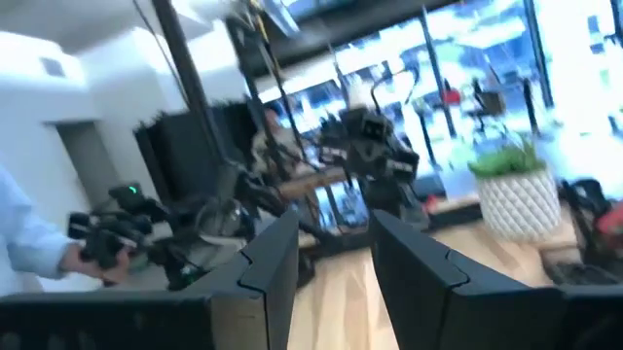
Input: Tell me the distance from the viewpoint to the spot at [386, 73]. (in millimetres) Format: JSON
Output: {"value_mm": 4515}
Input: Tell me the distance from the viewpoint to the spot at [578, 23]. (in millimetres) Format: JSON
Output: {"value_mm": 3908}
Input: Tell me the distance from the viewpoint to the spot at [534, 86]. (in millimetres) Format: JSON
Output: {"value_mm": 4130}
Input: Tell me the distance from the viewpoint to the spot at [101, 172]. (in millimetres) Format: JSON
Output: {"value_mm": 4014}
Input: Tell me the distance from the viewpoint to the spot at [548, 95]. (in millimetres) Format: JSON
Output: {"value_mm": 4121}
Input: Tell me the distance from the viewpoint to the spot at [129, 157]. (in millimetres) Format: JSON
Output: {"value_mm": 4100}
